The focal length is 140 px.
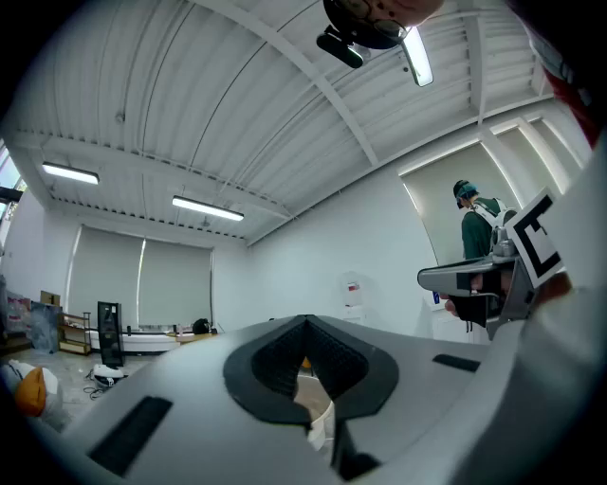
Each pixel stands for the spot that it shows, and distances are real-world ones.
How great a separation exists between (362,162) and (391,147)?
0.46 m

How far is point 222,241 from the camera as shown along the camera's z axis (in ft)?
11.04

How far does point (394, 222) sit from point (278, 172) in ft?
5.70

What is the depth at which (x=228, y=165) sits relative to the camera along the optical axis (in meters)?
1.68

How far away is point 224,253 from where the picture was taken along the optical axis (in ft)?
10.94

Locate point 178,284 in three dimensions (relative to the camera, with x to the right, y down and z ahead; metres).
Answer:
(-2.726, 0.890, 2.477)

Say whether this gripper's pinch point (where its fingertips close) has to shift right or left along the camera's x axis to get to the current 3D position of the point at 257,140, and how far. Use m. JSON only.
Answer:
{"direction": "left", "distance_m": 0.553}

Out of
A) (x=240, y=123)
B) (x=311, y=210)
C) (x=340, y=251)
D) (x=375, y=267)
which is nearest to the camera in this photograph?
(x=240, y=123)

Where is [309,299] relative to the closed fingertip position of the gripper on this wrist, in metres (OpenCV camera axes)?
(0.084, 0.894, 2.217)

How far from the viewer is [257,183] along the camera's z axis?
6.900ft

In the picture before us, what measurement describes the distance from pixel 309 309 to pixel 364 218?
169.8 centimetres

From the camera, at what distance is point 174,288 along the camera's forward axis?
2.38 metres

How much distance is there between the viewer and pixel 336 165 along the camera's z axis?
1.89m

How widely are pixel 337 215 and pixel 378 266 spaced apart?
103.1cm

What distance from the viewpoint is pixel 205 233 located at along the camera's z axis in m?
3.10

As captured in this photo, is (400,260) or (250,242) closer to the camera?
(400,260)

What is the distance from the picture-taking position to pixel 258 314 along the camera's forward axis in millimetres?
3160

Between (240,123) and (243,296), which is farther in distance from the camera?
(243,296)

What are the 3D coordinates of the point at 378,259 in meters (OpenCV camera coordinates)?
(0.970, 0.198, 1.739)

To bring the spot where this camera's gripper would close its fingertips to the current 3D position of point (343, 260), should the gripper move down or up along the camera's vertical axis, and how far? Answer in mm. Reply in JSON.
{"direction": "down", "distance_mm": 186}

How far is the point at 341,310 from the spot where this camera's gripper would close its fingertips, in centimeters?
179.2

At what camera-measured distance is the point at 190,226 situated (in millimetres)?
2848

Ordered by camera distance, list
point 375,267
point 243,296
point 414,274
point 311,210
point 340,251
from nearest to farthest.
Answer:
point 414,274
point 375,267
point 340,251
point 311,210
point 243,296

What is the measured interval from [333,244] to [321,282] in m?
0.64

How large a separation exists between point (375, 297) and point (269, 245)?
247.1 cm

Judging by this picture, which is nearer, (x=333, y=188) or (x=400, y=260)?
(x=400, y=260)

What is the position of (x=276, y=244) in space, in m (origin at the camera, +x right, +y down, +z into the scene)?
(-0.618, 0.023, 3.157)
